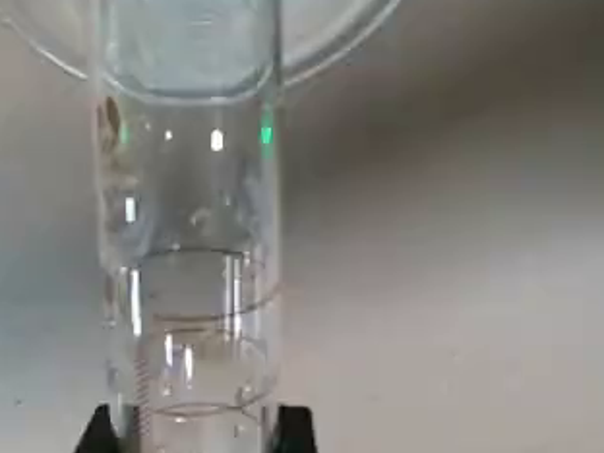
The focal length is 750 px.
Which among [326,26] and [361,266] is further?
[361,266]

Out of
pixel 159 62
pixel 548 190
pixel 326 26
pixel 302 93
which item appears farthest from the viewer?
pixel 548 190

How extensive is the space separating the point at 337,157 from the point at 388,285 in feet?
0.29

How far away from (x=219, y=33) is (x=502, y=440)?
469 mm

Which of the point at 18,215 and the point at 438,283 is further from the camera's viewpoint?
the point at 438,283

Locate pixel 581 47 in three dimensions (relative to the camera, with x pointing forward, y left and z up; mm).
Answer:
(399, -145, 94)

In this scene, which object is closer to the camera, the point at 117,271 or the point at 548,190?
the point at 117,271

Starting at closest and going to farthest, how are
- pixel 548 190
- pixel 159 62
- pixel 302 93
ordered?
pixel 159 62, pixel 302 93, pixel 548 190

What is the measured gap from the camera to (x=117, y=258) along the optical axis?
11.3 centimetres

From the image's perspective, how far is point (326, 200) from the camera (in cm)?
42.7

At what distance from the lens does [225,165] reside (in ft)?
0.35

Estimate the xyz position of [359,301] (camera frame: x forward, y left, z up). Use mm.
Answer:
(459, -34, -45)

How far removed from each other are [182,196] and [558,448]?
1.575 feet

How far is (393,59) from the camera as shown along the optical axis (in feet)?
1.29

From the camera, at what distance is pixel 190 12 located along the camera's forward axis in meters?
0.10

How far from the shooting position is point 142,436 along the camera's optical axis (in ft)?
0.41

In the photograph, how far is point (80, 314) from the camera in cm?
44.9

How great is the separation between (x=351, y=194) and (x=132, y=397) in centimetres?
31.5

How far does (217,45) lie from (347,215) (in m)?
0.33

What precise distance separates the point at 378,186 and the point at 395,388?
0.14 metres

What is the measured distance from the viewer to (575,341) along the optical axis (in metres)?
0.48

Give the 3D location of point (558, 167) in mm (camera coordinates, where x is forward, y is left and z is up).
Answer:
(429, -142, 33)

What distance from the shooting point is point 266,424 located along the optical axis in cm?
12.2
